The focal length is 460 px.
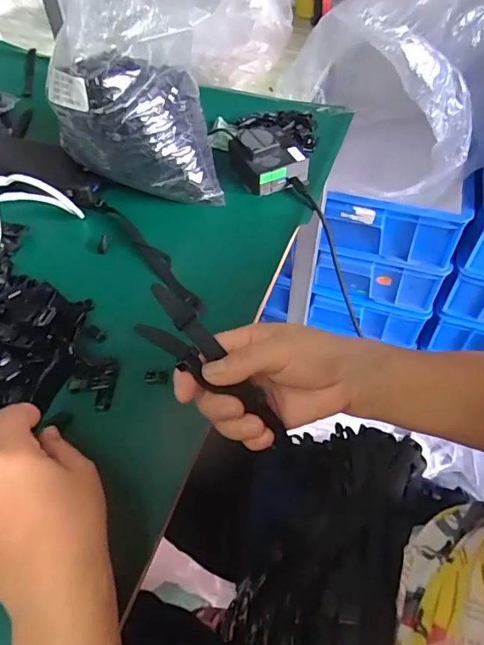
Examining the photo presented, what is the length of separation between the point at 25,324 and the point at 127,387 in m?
0.101

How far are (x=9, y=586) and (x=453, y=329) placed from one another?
95.5 centimetres

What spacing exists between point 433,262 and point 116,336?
0.671m

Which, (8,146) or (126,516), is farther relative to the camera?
(8,146)

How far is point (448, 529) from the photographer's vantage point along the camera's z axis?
0.387m

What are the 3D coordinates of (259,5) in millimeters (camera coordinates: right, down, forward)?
(35, -642, 855)

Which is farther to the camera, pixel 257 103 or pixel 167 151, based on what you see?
pixel 257 103

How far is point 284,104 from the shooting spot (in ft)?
2.059

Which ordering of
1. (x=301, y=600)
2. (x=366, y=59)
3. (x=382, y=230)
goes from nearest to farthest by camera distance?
1. (x=301, y=600)
2. (x=382, y=230)
3. (x=366, y=59)

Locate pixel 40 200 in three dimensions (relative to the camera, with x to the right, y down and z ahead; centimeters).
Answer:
(-23.3, -14.4, 52.5)

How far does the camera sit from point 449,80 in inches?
22.66

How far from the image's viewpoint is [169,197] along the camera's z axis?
503 mm

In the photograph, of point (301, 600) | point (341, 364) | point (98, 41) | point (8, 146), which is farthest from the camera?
point (8, 146)

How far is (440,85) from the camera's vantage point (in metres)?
0.576

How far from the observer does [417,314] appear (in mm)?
995

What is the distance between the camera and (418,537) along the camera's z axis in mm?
397

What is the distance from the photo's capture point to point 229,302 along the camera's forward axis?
579mm

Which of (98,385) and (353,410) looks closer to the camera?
(353,410)

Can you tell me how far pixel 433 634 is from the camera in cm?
30.5

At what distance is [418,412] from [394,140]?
31.63 inches

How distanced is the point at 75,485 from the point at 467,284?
2.745 ft

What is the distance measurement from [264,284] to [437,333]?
616 mm

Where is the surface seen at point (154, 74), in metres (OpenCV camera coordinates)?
(-0.087, -0.245, 0.429)
